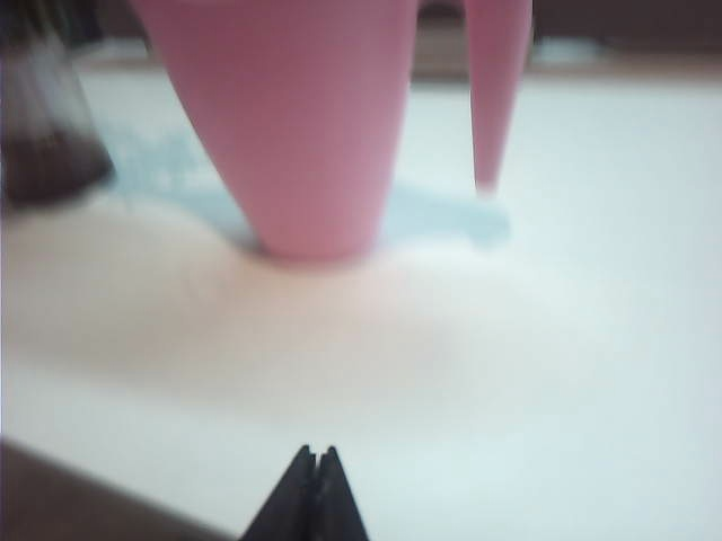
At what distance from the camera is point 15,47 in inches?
15.75

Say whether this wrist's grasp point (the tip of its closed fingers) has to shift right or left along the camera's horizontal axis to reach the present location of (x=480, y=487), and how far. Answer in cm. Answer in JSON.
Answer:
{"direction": "right", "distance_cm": 5.5}

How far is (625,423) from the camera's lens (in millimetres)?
231

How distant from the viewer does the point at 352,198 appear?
0.311 m

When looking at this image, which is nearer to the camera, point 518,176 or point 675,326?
point 675,326

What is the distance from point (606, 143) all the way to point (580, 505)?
14.34 inches

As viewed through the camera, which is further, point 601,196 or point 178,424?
point 601,196

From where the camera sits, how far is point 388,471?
0.222 m

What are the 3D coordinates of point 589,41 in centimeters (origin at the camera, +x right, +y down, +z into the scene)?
(28.8, -29.6, 67.0)

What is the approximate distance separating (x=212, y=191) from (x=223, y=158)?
0.181 metres

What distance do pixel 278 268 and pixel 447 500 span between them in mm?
197

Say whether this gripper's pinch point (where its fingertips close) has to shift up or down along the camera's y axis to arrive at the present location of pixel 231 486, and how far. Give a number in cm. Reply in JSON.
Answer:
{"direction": "down", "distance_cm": 5.7}

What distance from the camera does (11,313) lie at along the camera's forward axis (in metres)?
0.339

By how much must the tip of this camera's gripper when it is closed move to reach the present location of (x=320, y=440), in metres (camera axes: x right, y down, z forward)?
(-0.013, 0.042, 0.143)

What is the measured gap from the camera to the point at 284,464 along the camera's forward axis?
23.0cm

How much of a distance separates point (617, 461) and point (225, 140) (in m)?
0.245

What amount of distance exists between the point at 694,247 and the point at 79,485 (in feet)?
1.218

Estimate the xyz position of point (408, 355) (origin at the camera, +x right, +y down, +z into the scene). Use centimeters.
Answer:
(2.2, 4.7, 27.7)

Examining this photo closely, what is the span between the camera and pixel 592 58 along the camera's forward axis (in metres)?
0.685

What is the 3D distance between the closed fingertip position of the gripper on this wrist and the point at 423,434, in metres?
0.149

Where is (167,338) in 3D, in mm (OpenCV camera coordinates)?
(-119, 41, 305)

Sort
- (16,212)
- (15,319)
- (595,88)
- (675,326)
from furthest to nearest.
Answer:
(595,88), (16,212), (15,319), (675,326)

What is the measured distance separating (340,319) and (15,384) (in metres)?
0.184

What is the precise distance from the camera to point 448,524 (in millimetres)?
202

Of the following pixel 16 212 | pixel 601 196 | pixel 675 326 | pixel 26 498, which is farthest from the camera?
pixel 16 212

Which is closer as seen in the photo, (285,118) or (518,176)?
(285,118)

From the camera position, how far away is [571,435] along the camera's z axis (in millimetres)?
228
